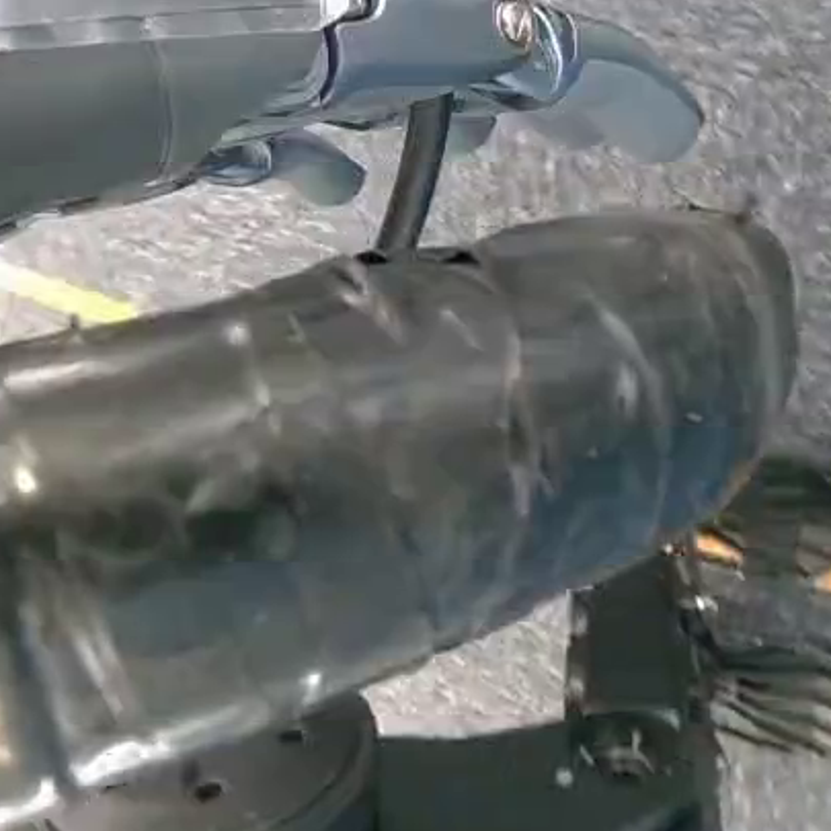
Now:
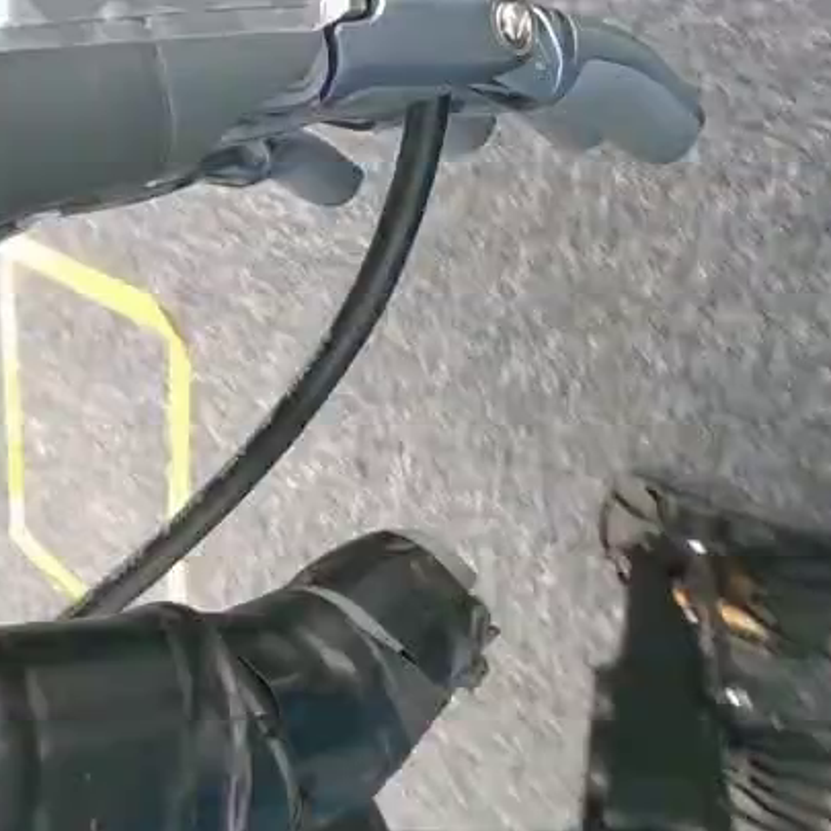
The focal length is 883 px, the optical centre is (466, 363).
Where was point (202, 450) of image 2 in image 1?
hidden
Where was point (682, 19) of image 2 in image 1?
out of view
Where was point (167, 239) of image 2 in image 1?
[141, 247]
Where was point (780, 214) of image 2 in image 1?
[715, 157]
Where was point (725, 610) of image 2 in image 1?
[701, 541]
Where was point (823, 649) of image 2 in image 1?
[794, 564]
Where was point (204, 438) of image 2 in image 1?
hidden
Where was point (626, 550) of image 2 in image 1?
hidden
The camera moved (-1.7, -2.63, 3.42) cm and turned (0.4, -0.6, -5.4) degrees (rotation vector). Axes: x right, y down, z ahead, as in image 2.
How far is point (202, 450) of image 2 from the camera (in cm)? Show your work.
In image 1: hidden, so can't triangulate
Depth ≈ 113.8 cm
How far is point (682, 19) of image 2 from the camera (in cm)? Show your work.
In image 1: out of view, so can't triangulate
Depth ≈ 64.7 cm
